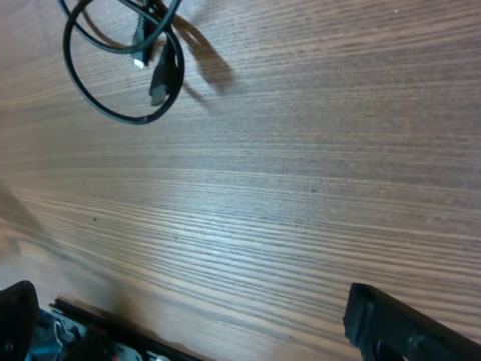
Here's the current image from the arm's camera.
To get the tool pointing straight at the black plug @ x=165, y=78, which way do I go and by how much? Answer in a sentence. Move the gripper 23 mm to the left and 41 mm up.
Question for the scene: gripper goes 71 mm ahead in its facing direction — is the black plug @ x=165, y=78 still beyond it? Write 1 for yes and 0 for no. 1
